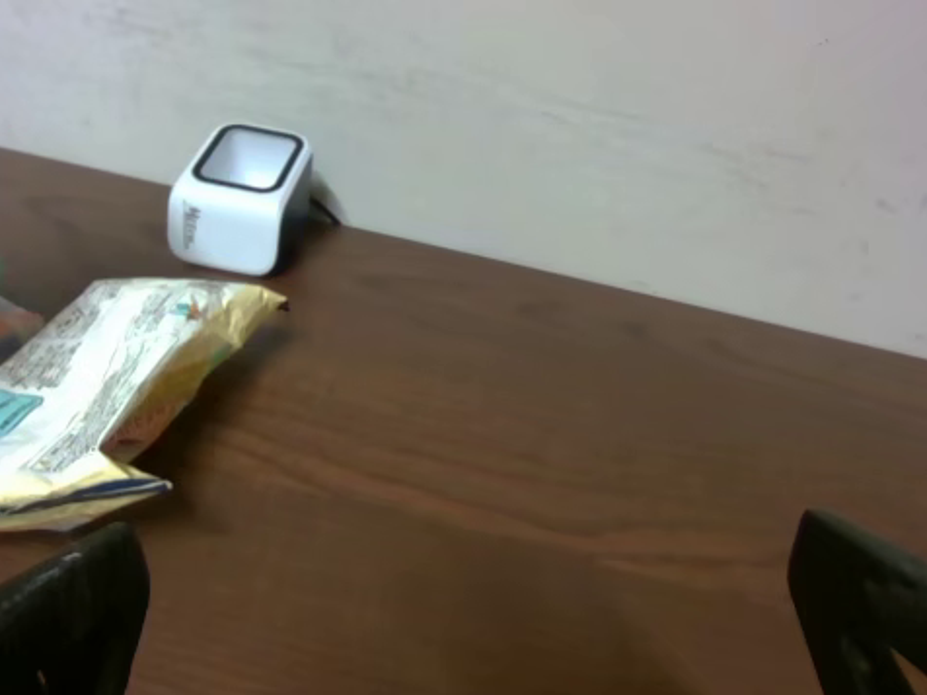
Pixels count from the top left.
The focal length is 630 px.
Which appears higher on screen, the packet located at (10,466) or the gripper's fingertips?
In the picture, the packet located at (10,466) appears higher than the gripper's fingertips.
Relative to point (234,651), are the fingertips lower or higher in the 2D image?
In the 2D image, the fingertips appear higher than point (234,651).
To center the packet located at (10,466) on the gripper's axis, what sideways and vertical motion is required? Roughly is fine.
Move 0.18 m to the left and 0.07 m down.
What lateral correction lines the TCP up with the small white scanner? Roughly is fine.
About 0.17 m to the left, I think.
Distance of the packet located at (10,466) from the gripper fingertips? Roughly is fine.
approx 0.23 m
